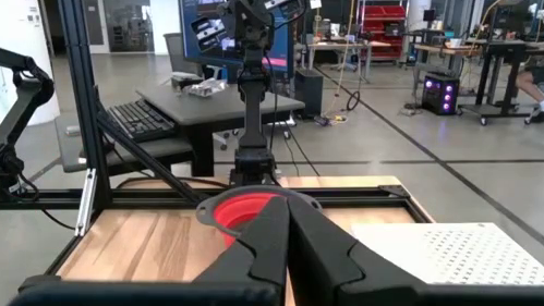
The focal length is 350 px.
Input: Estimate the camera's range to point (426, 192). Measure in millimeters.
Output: 2794 mm
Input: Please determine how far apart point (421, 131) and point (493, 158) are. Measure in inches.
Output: 35.0 in
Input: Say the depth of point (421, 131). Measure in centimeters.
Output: 419.3 cm
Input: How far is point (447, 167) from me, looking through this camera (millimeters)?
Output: 3243 mm
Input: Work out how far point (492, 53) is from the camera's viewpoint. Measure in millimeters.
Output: 4426 mm
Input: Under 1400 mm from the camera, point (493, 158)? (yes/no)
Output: No
